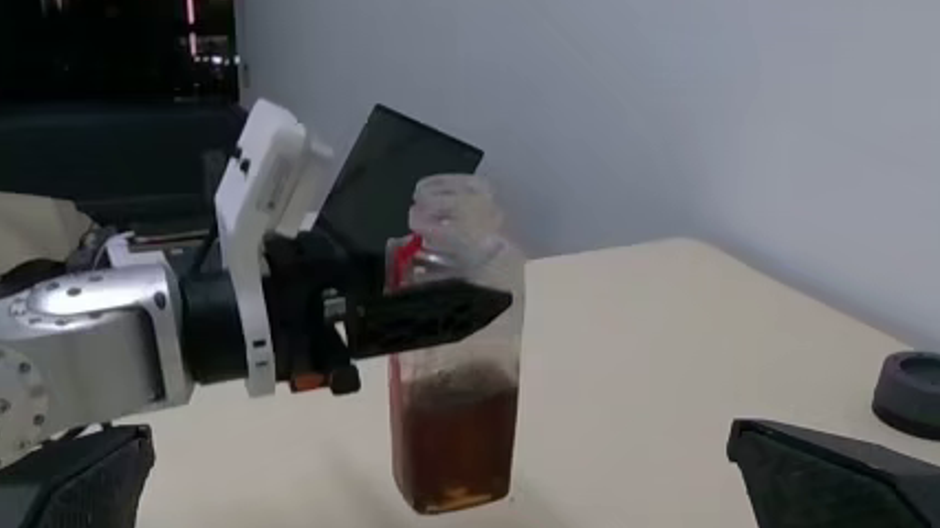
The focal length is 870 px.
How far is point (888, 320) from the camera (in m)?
0.678
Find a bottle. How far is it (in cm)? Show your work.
Location: (452, 397)
Edge pixels: (455, 177), (455, 509)
Size in pixels = 509 − 177 = 332 px
Actual size ≈ 16.0 cm
Depth = focal length × actual size / size in pixels = 870 × 16.0 / 332 = 41.9 cm
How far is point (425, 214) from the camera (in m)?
0.365
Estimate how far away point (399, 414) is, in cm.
40.2
